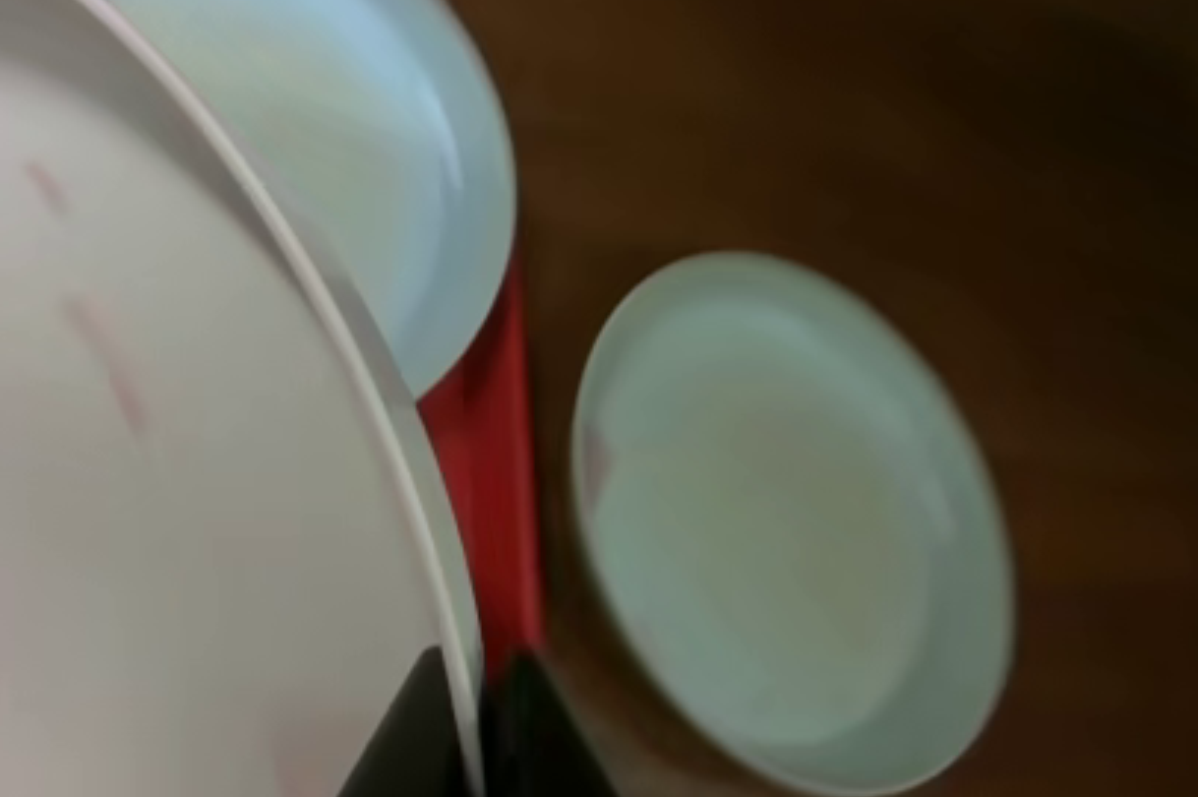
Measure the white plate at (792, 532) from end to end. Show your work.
Physical span: about 18.0 cm
Endpoints: (664, 270), (919, 779)
Apparent span = sqrt((919 - 664)^2 + (779 - 270)^2) = 569 px
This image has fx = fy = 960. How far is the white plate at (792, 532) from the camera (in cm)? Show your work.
Depth = focal length * physical span / apparent span = 960 * 18.0 / 569 = 30.4 cm
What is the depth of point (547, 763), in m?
0.068
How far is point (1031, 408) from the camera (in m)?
0.423
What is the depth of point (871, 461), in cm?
35.5
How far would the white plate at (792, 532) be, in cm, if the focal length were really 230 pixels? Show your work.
Depth = focal length * physical span / apparent span = 230 * 18.0 / 569 = 7.3 cm
